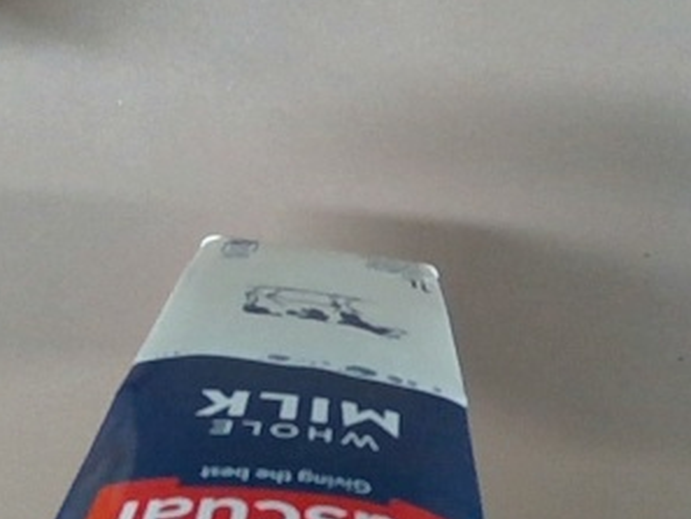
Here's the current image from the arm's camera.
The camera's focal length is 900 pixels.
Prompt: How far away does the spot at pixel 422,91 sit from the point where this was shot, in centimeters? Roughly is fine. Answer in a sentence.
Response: The spot at pixel 422,91 is at a depth of 43 cm.

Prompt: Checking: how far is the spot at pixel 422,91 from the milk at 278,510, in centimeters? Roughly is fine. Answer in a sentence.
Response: A straight line from the spot at pixel 422,91 to the milk at 278,510 would be 33 cm long.

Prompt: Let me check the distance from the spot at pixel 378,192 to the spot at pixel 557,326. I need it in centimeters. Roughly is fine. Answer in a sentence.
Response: The Euclidean distance from the spot at pixel 378,192 to the spot at pixel 557,326 measures 11 cm.

